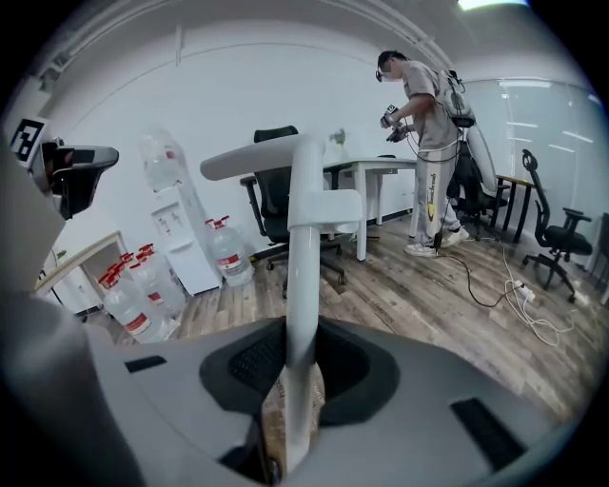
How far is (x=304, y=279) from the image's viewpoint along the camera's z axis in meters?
0.096

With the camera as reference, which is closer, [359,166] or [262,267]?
[359,166]

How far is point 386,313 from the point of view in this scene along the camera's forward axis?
0.647 m

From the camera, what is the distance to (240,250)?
1062mm

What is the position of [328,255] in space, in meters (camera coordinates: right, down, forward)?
(0.228, 0.075, 1.270)

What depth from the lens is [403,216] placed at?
1.876 m

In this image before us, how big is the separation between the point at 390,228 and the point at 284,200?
4.251 feet

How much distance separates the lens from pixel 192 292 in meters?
0.991

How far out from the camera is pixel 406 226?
153.3cm

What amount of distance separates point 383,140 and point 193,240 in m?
2.156

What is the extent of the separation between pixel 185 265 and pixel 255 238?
642mm

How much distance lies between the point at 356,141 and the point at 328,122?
0.362 m

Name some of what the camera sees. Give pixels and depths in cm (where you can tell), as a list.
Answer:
- long straight handle (303, 285): 9.6 cm
- flat crosspiece (275, 153)

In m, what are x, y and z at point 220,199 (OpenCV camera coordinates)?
(-0.688, -0.397, 1.068)

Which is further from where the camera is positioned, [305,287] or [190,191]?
[190,191]

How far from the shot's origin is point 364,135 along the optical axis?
49.79 inches

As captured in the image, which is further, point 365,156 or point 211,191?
point 365,156

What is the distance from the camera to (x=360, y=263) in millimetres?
1078
